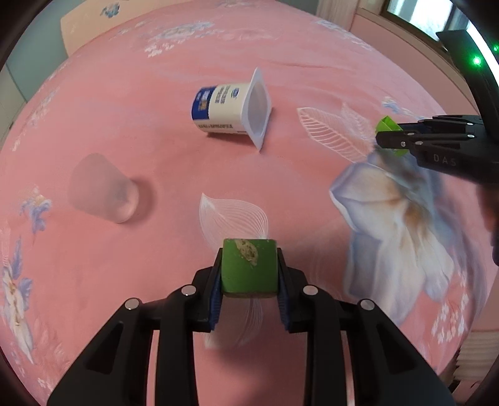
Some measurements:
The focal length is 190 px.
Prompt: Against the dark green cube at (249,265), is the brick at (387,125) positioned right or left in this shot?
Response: right

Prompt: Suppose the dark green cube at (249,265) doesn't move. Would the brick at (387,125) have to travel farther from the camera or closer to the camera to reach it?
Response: closer

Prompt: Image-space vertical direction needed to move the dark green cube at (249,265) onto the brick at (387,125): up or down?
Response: up

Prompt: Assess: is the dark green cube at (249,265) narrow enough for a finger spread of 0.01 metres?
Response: no

